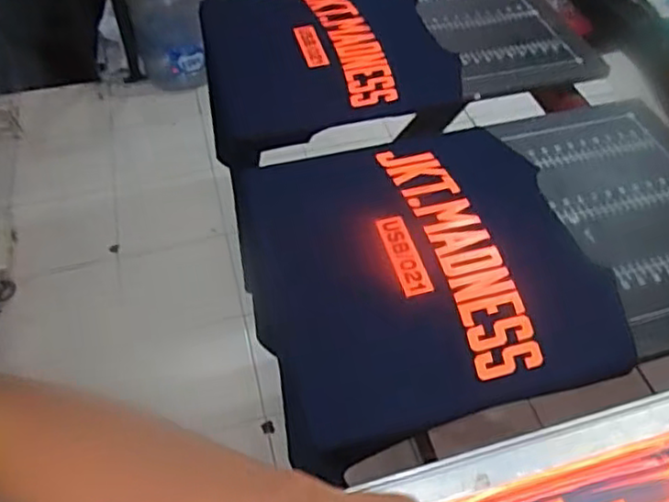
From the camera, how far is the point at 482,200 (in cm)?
79.3

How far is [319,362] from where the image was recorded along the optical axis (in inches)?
27.00

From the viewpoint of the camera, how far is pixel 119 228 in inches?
72.41

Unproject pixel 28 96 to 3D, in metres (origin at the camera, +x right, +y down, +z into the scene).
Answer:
(-0.960, -0.492, 2.130)

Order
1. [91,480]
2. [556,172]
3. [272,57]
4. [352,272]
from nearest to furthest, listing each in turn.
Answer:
[91,480]
[352,272]
[556,172]
[272,57]

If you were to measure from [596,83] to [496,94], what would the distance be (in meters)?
0.16

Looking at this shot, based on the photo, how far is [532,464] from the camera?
1.825ft

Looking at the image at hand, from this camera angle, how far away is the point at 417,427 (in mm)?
629

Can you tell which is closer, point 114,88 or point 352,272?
point 352,272

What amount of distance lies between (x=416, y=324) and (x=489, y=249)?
13.3 cm

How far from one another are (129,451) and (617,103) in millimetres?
819

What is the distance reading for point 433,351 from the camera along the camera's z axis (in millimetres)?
665

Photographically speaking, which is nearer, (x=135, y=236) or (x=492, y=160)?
(x=492, y=160)

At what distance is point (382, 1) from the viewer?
3.646ft

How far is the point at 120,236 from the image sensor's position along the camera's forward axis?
1824mm

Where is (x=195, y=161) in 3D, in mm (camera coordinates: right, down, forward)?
(-425, -283, 2056)

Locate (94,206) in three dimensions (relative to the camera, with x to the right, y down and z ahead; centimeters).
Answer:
(-67.4, -13.1, 190.3)

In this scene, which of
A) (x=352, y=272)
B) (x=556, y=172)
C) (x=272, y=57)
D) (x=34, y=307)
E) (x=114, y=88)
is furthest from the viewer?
(x=114, y=88)

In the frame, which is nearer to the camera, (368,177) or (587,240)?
(587,240)

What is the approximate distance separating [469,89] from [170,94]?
150.6 cm

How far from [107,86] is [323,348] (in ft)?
6.03

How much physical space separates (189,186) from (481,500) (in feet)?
5.17

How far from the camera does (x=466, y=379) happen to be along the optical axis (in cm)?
64.2
